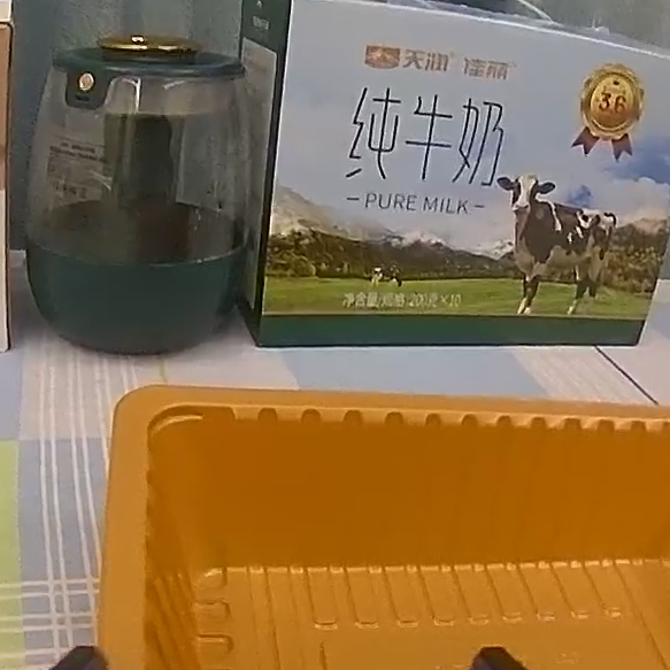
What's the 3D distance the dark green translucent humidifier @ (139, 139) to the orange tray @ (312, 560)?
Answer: About 22.7cm.
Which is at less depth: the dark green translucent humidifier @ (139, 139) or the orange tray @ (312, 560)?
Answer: The orange tray.
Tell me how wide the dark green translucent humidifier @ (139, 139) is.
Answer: About 11.4cm.
